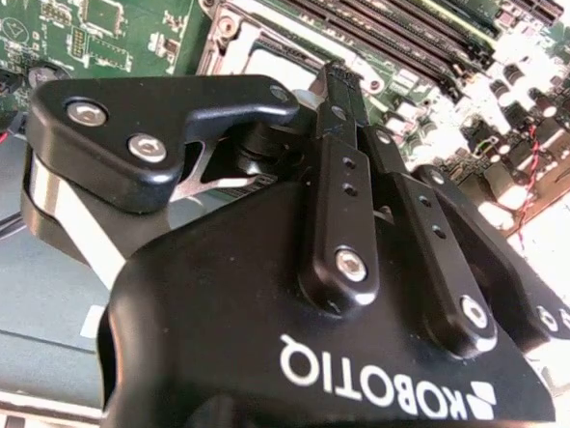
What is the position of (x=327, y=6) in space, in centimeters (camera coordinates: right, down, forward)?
(2.0, -9.7, 18.0)

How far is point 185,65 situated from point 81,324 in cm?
13.9

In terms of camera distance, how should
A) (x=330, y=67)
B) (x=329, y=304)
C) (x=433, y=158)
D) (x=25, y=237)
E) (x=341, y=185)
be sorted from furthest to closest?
(x=433, y=158), (x=25, y=237), (x=330, y=67), (x=341, y=185), (x=329, y=304)

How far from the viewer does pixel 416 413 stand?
0.054 metres

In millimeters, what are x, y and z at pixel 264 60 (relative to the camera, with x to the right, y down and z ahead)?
(-10, -76, 192)

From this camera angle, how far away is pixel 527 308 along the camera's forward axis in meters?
0.082

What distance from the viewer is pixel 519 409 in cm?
6.3

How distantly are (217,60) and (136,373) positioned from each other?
17.8 cm

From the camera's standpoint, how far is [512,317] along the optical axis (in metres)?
0.084

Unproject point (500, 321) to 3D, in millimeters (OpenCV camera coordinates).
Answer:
(49, 25, 86)

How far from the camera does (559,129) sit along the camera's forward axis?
0.669 ft

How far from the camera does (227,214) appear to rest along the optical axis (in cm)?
7.1

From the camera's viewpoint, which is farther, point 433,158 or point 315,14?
point 433,158

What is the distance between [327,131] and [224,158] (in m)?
0.029

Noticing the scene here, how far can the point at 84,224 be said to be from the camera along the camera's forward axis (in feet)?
0.234

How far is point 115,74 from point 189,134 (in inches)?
6.06

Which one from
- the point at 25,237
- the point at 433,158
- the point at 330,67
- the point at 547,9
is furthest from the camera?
the point at 433,158

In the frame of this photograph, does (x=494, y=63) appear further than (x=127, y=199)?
Yes

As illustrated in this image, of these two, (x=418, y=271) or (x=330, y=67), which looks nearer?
(x=418, y=271)

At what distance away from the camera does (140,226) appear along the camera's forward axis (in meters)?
0.070

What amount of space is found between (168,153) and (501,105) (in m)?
0.205

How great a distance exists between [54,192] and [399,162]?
0.280ft

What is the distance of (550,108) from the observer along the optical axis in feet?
0.654
